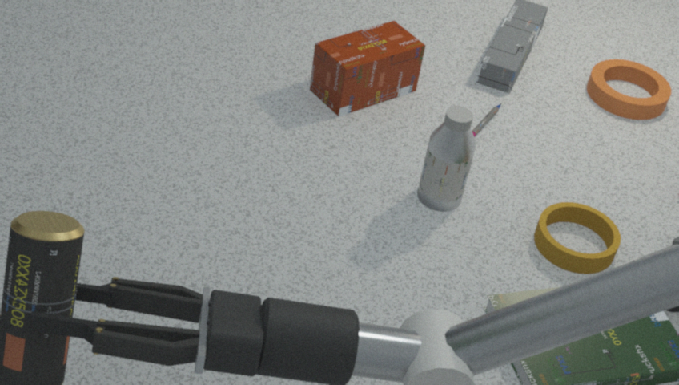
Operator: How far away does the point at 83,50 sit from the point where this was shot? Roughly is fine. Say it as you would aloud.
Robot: One hundred twenty-eight centimetres.
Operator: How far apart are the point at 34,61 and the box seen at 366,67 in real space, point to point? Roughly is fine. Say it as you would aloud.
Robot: Forty-two centimetres.
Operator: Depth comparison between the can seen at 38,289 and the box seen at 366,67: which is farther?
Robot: The box.
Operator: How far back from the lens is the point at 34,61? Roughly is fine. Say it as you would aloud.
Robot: One hundred twenty-five centimetres.
